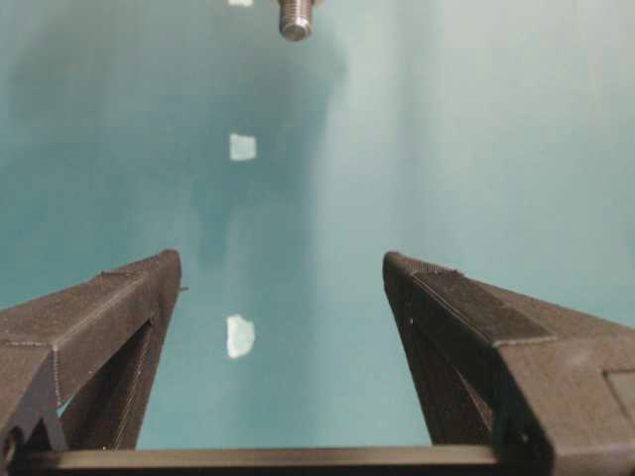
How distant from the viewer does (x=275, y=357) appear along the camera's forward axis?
25.2 centimetres

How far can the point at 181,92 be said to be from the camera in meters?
0.286

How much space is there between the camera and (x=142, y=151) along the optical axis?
27.5 cm

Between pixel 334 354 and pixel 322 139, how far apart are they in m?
0.096

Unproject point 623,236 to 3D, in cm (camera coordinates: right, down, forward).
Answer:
(14.3, 0.1, 28.2)

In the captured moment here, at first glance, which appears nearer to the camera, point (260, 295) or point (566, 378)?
point (566, 378)

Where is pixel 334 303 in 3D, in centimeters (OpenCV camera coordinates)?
(1.2, 2.9, 26.0)

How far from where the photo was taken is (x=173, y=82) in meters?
0.287

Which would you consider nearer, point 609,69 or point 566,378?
point 566,378

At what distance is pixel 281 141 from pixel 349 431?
0.416ft

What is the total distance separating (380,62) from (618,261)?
141 millimetres

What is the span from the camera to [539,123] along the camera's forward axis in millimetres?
297

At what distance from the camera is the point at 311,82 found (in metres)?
0.294

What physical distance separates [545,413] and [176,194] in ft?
0.718

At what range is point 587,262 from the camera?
277 millimetres

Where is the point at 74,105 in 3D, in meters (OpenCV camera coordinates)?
(-0.102, -0.057, 0.280)

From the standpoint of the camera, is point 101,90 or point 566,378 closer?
point 566,378

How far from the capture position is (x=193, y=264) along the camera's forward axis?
0.854 ft

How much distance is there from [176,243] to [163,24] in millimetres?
109

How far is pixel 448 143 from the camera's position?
28.9 centimetres

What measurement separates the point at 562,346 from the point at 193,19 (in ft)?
0.860
